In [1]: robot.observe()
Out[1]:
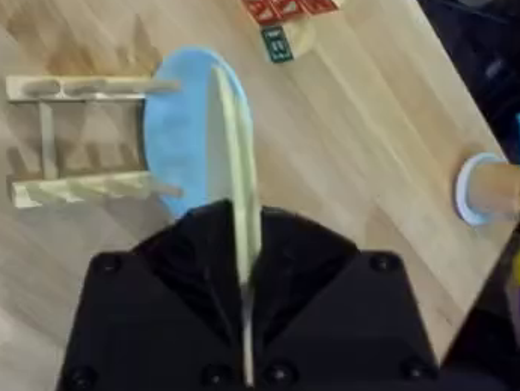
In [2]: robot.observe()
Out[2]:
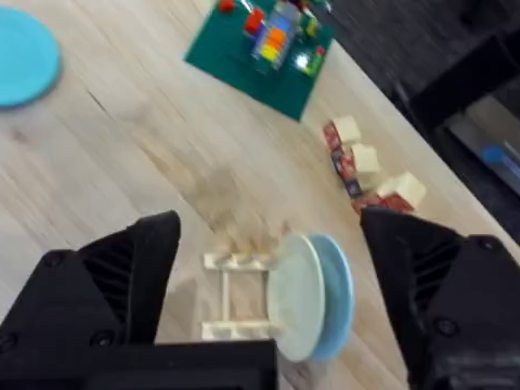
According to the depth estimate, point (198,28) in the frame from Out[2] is 496 millimetres from the camera.
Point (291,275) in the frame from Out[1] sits 147 millimetres from the camera.
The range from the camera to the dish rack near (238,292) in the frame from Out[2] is 424 millimetres.
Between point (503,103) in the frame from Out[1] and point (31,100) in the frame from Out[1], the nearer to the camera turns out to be point (31,100) in the frame from Out[1].
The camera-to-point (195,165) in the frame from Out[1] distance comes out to 356 millimetres.
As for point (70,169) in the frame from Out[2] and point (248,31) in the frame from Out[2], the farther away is point (248,31) in the frame from Out[2].
